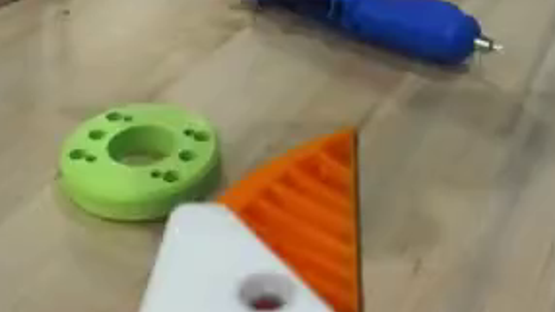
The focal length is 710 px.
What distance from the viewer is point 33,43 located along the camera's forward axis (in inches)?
21.61

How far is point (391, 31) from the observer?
52.0cm

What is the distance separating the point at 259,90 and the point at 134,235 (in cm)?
15.3

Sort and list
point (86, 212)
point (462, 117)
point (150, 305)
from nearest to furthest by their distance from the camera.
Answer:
1. point (150, 305)
2. point (86, 212)
3. point (462, 117)

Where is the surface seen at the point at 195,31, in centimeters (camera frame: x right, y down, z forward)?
(-6.4, -9.8, 56.4)

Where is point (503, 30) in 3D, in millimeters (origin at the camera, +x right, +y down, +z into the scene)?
(191, -106, 575)

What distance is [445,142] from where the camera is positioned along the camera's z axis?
17.93 inches

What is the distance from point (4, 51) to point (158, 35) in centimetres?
10.9

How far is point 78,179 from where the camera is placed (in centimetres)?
39.9

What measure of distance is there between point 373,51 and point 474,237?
0.665ft

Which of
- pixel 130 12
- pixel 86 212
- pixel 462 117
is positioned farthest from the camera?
pixel 130 12

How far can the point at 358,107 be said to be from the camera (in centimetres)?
48.6

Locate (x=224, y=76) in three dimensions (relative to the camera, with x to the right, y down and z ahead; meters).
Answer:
(-0.037, -0.058, 0.515)

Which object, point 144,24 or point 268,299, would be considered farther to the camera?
point 144,24

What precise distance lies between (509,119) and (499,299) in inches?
6.42

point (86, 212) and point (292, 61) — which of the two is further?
point (292, 61)

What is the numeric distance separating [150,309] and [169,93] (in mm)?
377

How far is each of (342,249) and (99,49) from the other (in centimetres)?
43.0

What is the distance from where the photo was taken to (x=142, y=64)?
1.725 feet

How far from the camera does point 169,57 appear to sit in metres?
0.536

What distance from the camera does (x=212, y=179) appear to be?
1.369 feet

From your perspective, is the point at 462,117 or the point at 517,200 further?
the point at 462,117

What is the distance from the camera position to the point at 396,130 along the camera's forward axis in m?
0.466
